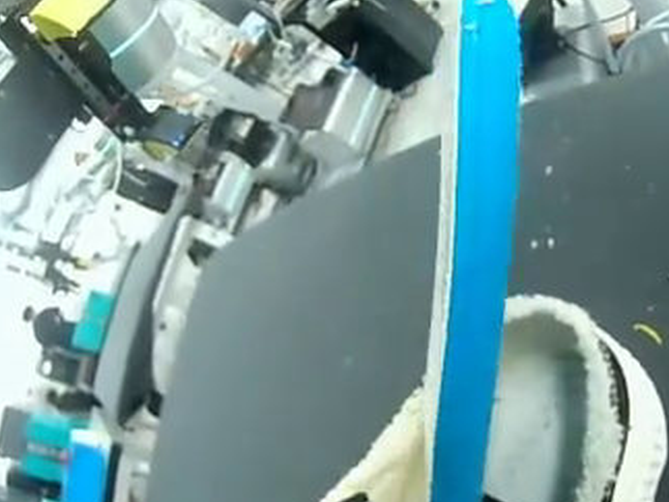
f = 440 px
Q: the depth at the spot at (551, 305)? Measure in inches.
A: 4.6in
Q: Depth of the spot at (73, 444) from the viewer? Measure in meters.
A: 1.127m
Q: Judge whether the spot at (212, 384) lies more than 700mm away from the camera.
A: no
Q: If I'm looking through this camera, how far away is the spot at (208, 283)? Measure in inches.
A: 24.3in
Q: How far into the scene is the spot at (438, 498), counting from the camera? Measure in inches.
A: 2.8in
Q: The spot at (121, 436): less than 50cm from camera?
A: no
